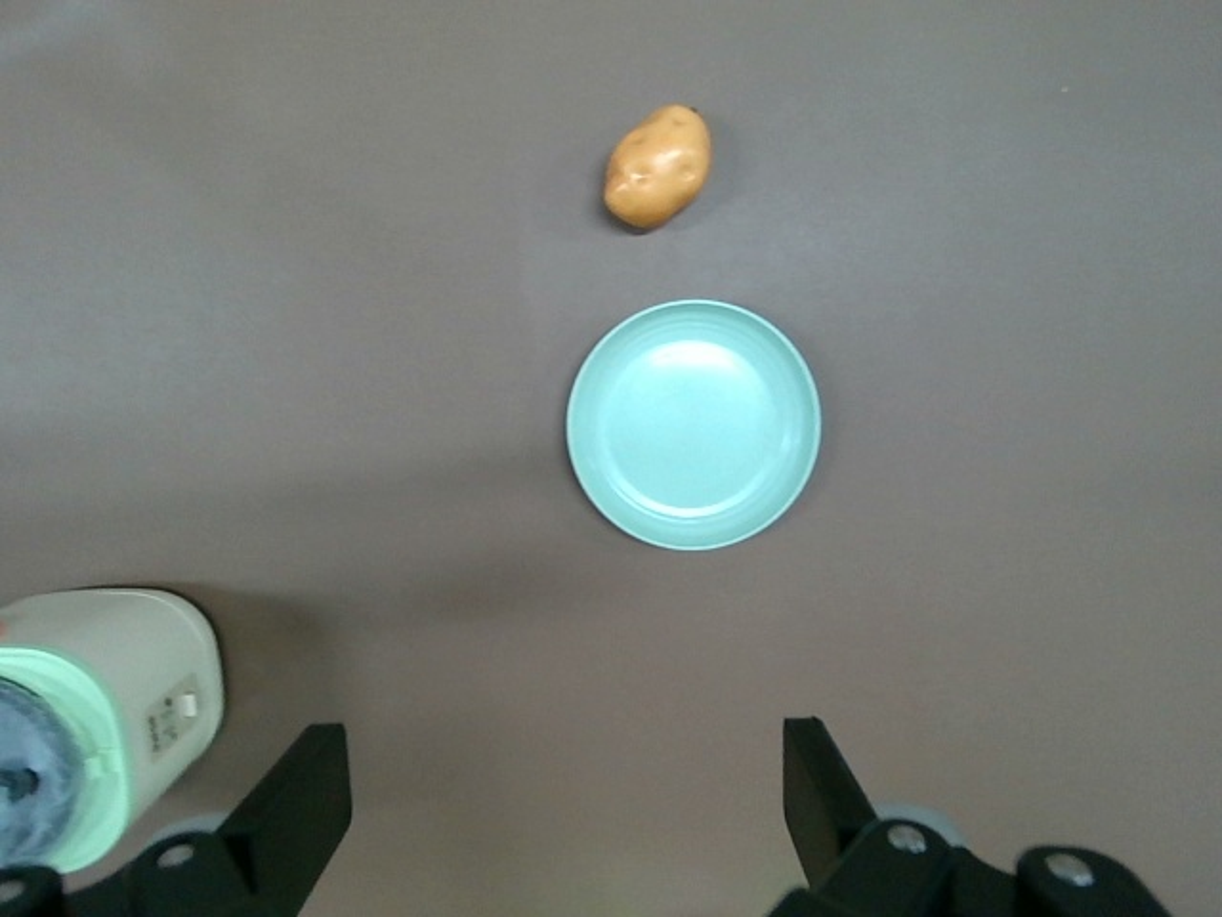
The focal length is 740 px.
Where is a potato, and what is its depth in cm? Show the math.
Pixel: (659, 167)
Opposite edges: (612, 215), (704, 123)
Size in pixels = √((704 − 612)² + (215 − 123)²) = 130 px
Actual size ≈ 9.1 cm
Distance = focal length × actual size / size in pixels = 740 × 9.1 / 130 = 51.8 cm
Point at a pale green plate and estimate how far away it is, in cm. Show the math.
Pixel: (692, 426)
Opposite edges: (566, 426), (821, 426)
Size in pixels = 821 − 566 = 255 px
Actual size ≈ 20.1 cm
Distance = focal length × actual size / size in pixels = 740 × 20.1 / 255 = 58.3 cm
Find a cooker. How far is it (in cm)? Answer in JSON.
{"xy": [96, 734], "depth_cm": 47.4}
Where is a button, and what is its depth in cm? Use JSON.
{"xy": [184, 705], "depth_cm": 56.2}
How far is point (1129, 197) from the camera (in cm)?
57.3
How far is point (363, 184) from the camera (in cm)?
57.4
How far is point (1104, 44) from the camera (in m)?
0.56
